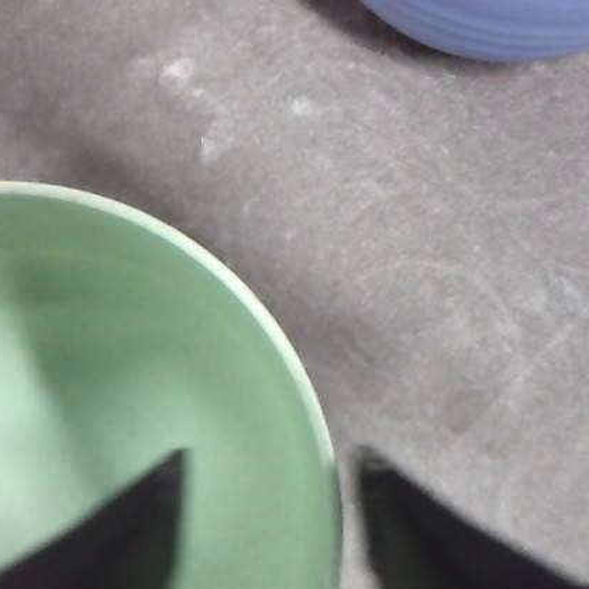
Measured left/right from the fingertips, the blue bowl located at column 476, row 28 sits 6 centimeters to the right.
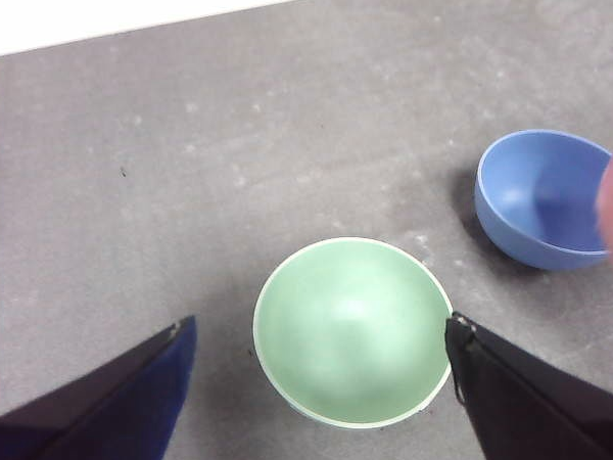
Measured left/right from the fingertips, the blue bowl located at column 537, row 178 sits 23 centimeters to the right.
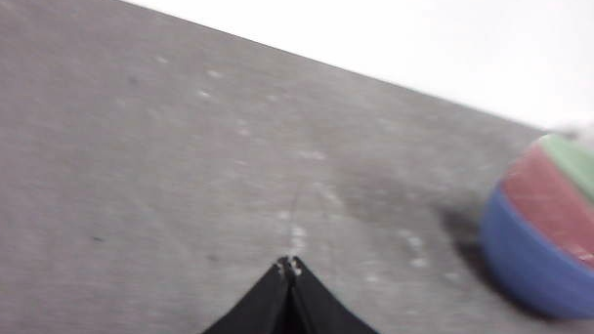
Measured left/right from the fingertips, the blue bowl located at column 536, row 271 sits 20 centimeters to the right.
